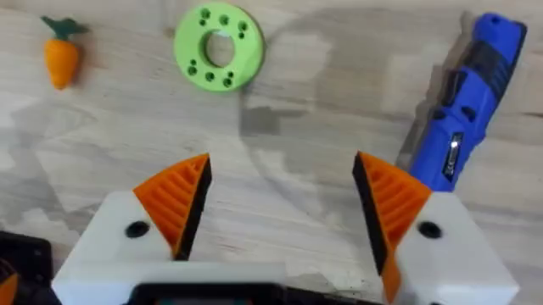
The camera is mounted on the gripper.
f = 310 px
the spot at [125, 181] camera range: 381 mm
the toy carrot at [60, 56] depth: 315 mm
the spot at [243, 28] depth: 304 mm
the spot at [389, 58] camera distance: 317 mm
